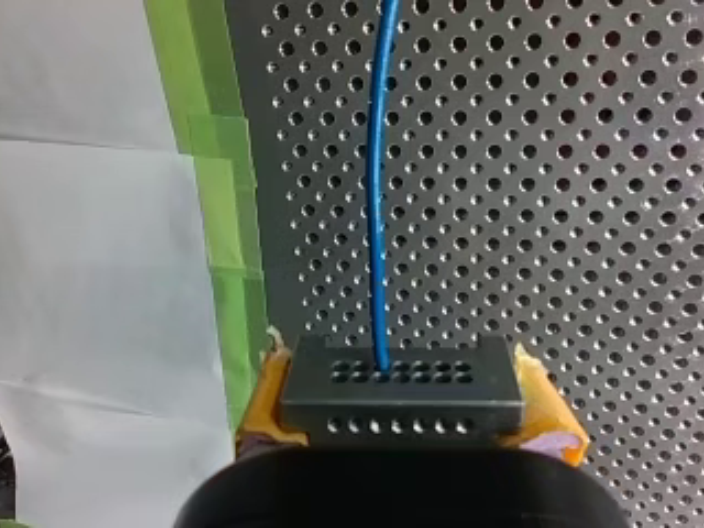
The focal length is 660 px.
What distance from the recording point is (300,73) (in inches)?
15.60

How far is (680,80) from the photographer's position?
0.346 m

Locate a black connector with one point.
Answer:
[401,397]

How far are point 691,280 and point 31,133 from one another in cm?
44.2

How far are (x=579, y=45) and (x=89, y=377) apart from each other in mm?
471

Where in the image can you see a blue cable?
[379,185]

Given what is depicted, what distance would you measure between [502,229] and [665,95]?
4.60 inches

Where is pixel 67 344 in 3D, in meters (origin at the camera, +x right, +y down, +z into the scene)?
(-0.239, 0.068, 0.574)

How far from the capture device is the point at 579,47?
350mm

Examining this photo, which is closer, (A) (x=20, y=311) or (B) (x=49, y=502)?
(A) (x=20, y=311)

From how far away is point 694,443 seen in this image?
0.443 m

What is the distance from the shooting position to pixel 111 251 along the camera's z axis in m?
0.503

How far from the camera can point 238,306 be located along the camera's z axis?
1.602 feet

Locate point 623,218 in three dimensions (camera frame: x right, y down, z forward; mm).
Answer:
(161, -27, 385)

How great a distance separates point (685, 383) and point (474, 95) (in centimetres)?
23.5

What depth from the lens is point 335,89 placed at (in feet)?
1.294

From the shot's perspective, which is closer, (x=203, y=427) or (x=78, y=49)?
(x=78, y=49)

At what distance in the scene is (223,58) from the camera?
404 mm

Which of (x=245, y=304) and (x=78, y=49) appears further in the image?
(x=245, y=304)
